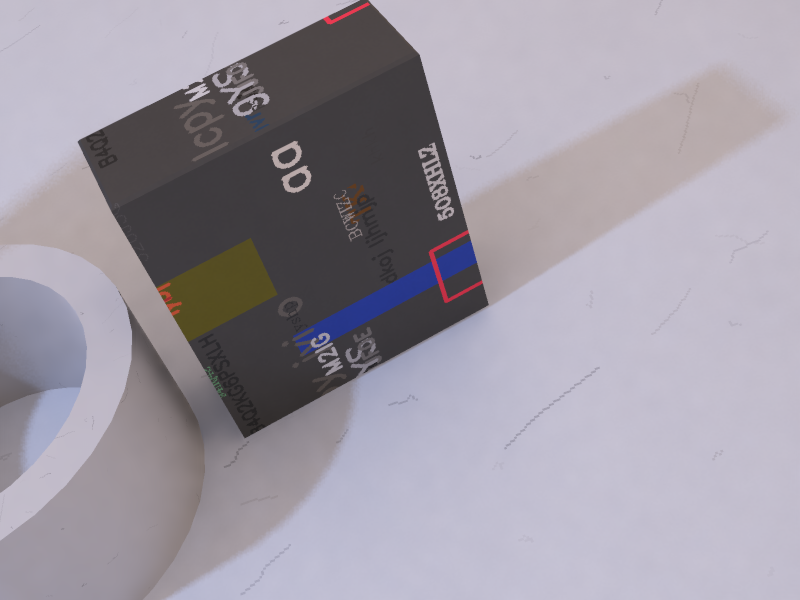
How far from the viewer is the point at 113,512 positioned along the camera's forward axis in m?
0.268

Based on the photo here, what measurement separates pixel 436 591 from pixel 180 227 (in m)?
0.100

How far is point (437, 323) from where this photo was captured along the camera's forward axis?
0.316 m

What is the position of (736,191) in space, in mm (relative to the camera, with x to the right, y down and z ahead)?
(93, -30, 327)

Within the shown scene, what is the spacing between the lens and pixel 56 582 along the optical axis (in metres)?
0.264

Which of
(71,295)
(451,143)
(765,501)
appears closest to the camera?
(765,501)

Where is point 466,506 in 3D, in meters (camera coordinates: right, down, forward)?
(0.016, 0.049, 0.282)

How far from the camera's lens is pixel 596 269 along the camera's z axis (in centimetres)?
32.1

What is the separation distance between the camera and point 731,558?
0.848 feet

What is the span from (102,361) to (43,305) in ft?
0.139

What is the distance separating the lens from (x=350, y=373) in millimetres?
313

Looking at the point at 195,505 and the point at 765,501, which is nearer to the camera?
the point at 765,501

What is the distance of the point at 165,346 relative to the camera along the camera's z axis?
0.340m

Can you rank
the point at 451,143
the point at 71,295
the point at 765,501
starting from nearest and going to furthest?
the point at 765,501, the point at 71,295, the point at 451,143

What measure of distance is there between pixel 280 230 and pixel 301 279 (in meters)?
0.017

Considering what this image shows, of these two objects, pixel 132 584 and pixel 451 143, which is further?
pixel 451 143

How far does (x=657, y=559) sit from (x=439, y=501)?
0.053m

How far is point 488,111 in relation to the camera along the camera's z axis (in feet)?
1.226

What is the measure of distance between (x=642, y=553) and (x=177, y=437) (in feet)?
0.376

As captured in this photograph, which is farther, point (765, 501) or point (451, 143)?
point (451, 143)

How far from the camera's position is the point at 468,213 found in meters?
0.346

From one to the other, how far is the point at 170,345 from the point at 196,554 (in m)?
0.071

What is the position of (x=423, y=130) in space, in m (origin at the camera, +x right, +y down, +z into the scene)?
(0.005, -0.039, 0.272)
